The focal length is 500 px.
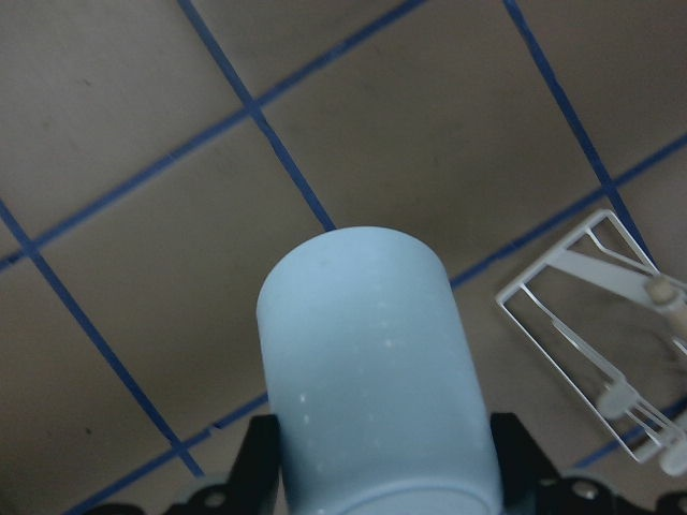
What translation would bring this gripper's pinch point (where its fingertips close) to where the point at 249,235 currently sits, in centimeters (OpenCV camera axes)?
(-10.0, -7.8, 30.0)

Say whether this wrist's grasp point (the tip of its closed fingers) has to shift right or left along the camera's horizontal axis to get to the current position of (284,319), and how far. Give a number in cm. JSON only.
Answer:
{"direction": "left", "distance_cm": 3.0}

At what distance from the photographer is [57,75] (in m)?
0.43

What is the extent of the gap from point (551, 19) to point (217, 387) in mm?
456

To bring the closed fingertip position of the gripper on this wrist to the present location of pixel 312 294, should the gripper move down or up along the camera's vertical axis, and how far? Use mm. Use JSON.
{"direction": "up", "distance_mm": 47}

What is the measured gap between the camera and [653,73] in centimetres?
45.0

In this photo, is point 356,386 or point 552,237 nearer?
point 356,386

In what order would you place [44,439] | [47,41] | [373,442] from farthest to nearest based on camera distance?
[44,439], [47,41], [373,442]

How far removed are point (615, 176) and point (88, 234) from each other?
19.21 inches

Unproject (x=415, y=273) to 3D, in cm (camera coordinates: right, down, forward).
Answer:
(2.2, 0.5, 15.7)

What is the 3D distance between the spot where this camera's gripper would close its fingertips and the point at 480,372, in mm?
353

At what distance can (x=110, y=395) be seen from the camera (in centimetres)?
47.8

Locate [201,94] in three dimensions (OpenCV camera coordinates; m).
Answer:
(-0.127, -0.143, 0.440)

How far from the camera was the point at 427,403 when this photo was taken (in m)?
0.13

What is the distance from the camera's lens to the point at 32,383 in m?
0.47

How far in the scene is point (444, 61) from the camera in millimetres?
443

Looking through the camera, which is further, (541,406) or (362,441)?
(541,406)

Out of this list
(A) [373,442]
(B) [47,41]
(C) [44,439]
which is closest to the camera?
(A) [373,442]

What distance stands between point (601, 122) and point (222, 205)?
354mm

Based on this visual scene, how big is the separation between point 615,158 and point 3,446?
64.5 cm

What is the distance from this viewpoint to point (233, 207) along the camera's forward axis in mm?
455

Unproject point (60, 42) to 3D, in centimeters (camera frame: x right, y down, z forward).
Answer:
(-24.7, -18.7, 43.0)

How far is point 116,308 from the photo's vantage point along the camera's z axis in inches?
18.34

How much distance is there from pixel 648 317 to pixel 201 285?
1.410ft

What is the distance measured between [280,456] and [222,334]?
345 millimetres

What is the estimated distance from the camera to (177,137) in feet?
1.46
